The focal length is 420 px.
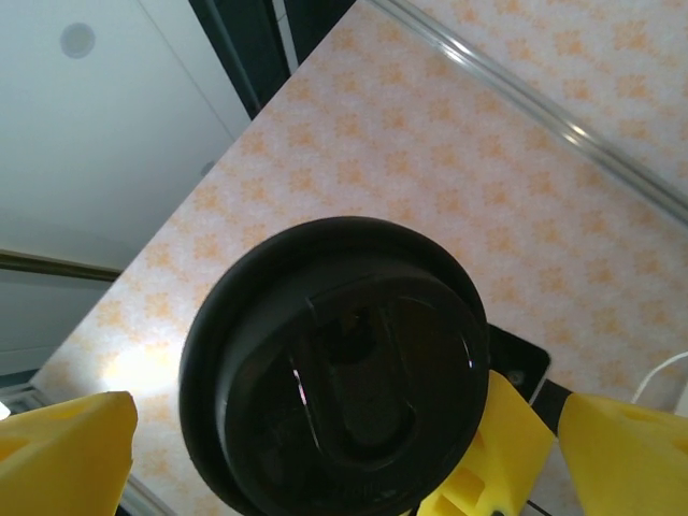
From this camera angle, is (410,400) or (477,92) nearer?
(410,400)

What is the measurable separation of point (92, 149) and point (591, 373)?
5.954 ft

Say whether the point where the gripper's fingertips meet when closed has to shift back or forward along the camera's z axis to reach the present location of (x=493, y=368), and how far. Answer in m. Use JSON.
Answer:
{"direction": "forward", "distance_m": 0.123}

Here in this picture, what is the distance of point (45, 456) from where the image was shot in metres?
0.07

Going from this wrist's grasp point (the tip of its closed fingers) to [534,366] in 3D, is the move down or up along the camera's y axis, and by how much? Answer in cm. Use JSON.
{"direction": "down", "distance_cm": 2.1}

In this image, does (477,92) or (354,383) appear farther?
(477,92)

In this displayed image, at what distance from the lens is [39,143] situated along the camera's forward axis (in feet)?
4.73

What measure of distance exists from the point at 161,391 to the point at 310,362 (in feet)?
2.59

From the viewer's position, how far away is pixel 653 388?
2.499 feet

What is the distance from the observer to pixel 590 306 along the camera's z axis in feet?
2.57

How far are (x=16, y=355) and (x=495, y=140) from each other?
2.67 m

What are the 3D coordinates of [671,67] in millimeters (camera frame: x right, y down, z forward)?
(466, -271, 602)

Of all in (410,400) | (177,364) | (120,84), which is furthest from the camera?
(120,84)

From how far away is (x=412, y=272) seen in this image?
9.8 cm

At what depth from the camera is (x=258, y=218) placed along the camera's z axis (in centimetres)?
81.3

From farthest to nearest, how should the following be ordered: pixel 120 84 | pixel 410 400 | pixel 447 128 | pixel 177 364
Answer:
pixel 120 84
pixel 447 128
pixel 177 364
pixel 410 400

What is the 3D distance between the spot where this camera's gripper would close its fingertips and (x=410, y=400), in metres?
0.02

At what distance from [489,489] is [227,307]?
0.09 metres

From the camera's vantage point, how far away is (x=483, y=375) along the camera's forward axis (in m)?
0.11

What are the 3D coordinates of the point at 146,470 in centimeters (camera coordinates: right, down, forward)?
(-36.3, 38.8, 74.9)

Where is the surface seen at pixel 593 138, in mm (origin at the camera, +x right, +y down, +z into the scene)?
(471, -223, 799)

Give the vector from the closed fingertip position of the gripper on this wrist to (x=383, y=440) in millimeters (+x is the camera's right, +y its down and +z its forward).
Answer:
(8, 10, 9)

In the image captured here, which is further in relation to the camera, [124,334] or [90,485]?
[124,334]

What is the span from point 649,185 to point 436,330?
2.918ft

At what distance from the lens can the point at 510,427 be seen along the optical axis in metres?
0.13

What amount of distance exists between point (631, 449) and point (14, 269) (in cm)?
223.9

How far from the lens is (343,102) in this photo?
0.84m
